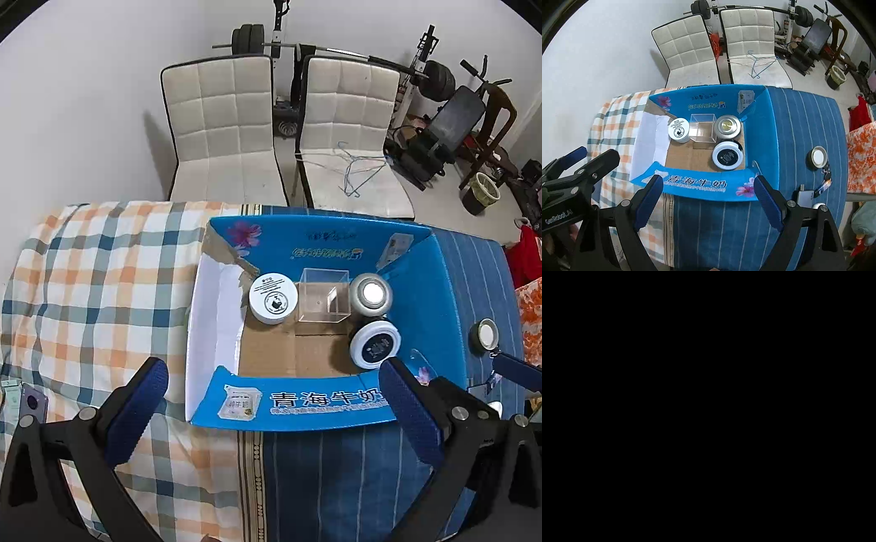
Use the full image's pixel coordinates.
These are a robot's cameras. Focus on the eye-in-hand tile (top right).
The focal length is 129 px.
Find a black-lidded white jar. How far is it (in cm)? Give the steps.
Position in the image: (727, 156)
Opposite edges: (712, 155), (743, 155)
Size in pixels = 743 - 712 = 31 px
Physical size ~ 7.1 cm
Depth = focal length * physical size / size in pixels = 129 * 7.1 / 31 = 29.5 cm
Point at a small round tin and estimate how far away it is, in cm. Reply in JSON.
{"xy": [817, 156], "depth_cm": 25.8}
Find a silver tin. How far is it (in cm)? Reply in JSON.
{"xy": [728, 127], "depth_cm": 29.9}
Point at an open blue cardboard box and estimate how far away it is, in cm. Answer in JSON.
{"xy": [702, 97], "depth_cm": 31.4}
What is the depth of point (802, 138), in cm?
30.1
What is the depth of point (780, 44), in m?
1.247
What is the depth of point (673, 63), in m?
0.869
